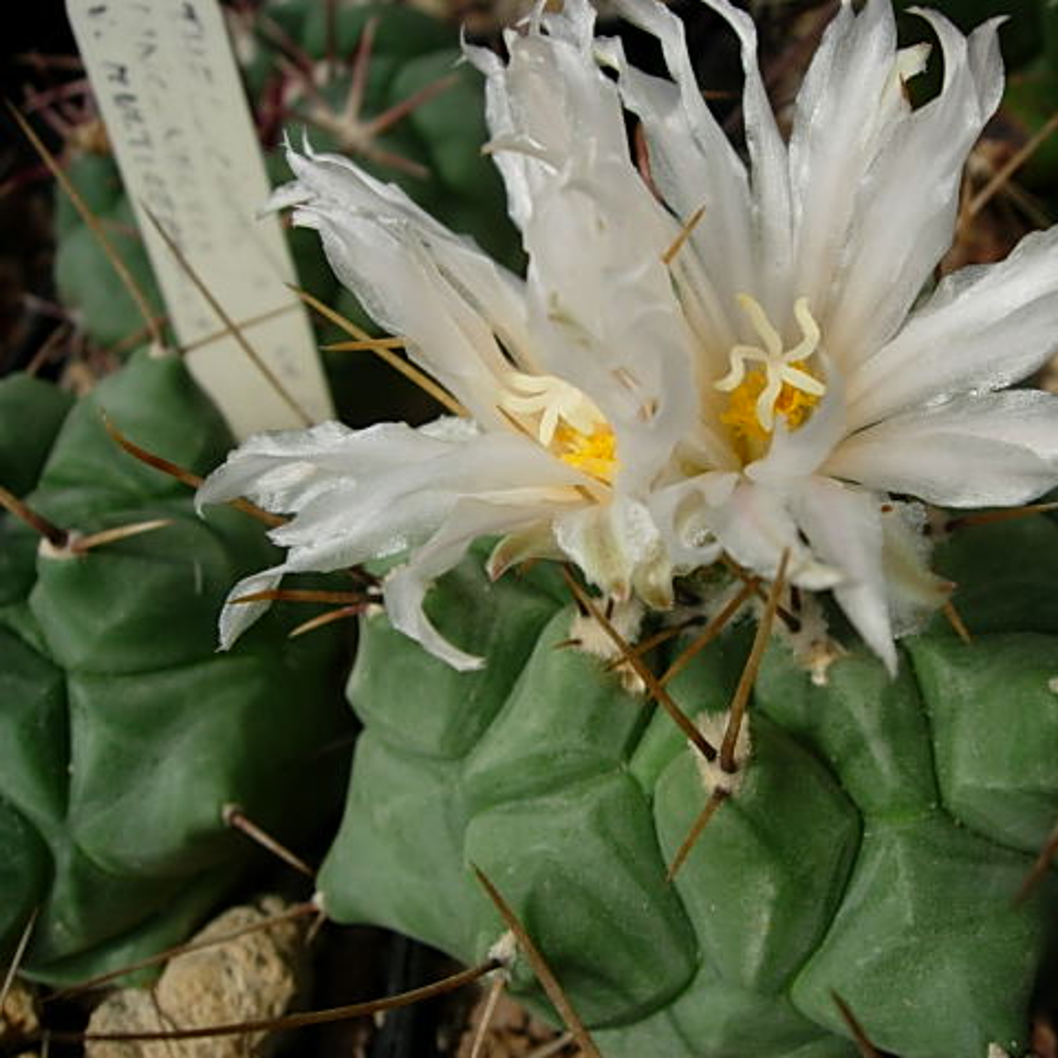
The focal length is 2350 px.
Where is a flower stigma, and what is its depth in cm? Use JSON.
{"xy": [770, 378], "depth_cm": 17.8}
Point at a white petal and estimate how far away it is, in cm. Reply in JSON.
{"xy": [382, 490], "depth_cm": 17.4}
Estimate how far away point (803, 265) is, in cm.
18.7
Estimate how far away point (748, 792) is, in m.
0.18
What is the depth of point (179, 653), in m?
0.23
